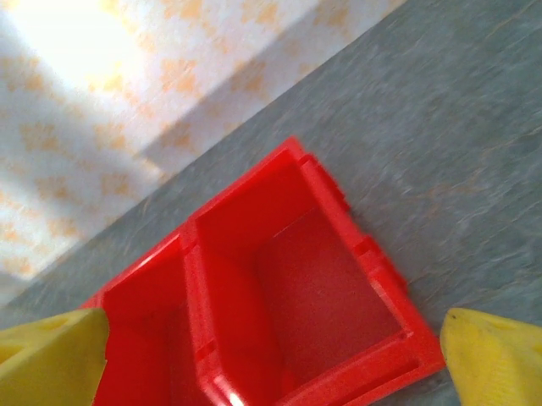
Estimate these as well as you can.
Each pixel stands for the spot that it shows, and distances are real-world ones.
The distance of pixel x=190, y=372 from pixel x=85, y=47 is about thirty-nine centimetres.
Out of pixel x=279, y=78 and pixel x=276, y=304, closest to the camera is pixel x=276, y=304.
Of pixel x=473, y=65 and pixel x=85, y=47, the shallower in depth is pixel x=473, y=65.
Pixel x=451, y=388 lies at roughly nineteen centimetres from the camera.
